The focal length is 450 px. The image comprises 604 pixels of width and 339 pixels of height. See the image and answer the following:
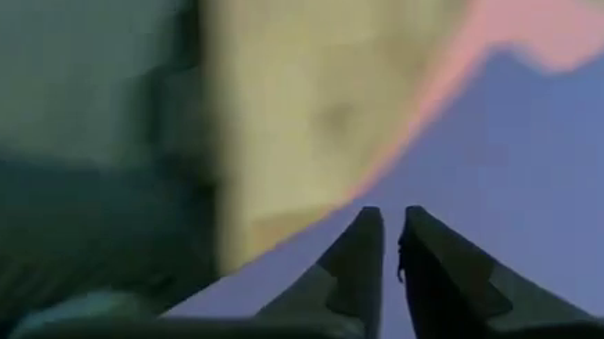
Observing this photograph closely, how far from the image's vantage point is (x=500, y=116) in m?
0.225

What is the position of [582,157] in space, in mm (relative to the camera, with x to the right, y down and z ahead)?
(141, -6, 210)

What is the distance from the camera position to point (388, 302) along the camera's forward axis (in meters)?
0.207

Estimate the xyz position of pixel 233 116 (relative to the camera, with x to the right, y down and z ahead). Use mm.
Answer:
(-37, -30, 255)

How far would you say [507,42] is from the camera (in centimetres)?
23.8

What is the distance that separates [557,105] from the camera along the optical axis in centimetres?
22.1

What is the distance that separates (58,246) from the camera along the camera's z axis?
1.700ft

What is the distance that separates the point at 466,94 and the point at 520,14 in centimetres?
6.3

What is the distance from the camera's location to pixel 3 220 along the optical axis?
498mm

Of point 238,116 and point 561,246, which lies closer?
point 561,246

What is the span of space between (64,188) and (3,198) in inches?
2.16

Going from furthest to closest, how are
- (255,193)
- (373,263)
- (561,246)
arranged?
(255,193)
(561,246)
(373,263)

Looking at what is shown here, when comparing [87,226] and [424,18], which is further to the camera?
[87,226]

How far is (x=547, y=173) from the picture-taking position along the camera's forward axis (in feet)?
0.690

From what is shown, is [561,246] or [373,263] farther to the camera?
[561,246]

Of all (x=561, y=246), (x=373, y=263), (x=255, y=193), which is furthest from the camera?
(x=255, y=193)

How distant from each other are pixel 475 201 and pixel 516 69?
0.261 feet

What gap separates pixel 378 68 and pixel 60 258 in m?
0.434

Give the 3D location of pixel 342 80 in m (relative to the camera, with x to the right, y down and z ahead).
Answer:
(0.024, -0.050, 0.250)

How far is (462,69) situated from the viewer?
23.8 cm

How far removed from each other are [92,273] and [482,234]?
0.449 metres

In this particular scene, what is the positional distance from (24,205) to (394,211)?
44.3 centimetres

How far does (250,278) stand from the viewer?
0.733 feet
